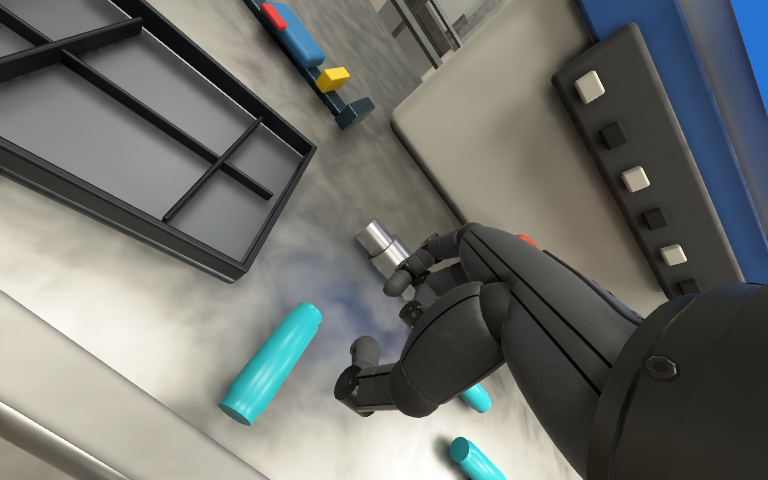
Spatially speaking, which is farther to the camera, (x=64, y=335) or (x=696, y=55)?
(x=696, y=55)

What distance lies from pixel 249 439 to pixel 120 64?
31.2 centimetres

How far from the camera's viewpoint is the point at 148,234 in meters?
0.18

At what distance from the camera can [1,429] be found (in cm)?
13.0

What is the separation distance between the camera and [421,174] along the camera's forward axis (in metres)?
0.58

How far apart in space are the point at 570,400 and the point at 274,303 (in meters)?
0.24

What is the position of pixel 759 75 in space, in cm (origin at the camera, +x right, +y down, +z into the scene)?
(44.5, -19.5, 32.3)

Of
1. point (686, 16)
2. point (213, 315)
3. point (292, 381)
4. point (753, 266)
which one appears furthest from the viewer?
point (753, 266)

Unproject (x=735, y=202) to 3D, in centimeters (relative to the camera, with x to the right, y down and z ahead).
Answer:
(52.4, -5.6, 40.6)

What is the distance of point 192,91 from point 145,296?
0.650 ft

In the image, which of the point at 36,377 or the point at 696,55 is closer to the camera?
the point at 36,377

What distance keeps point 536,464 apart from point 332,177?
56.1 cm

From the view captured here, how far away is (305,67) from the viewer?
0.40 m

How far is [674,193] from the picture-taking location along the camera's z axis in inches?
16.27

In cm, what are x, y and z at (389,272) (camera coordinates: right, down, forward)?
(0.7, 4.0, 33.6)

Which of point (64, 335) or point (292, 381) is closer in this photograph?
point (64, 335)

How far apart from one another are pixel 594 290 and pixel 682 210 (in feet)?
1.79

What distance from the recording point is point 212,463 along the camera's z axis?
0.16 metres

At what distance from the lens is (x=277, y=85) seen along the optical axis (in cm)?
36.5

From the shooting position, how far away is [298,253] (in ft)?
0.93

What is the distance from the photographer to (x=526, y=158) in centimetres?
48.3

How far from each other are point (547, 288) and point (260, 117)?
0.31 meters

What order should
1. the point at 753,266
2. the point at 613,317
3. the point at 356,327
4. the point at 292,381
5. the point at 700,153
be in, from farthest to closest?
the point at 753,266
the point at 700,153
the point at 356,327
the point at 292,381
the point at 613,317
